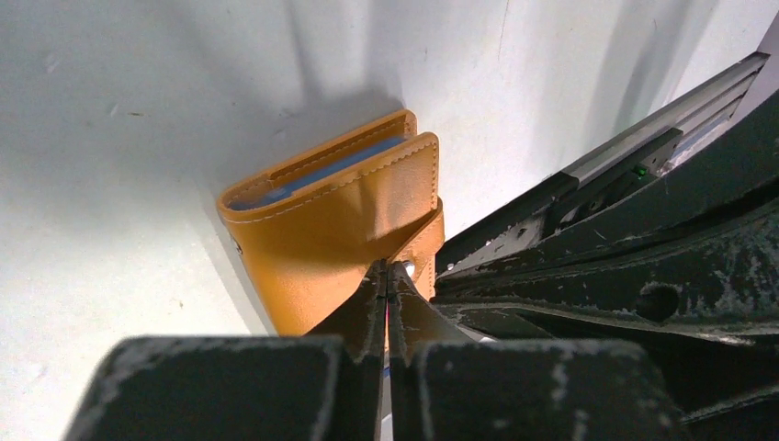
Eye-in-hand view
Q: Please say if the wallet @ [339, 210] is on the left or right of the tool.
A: My answer: left.
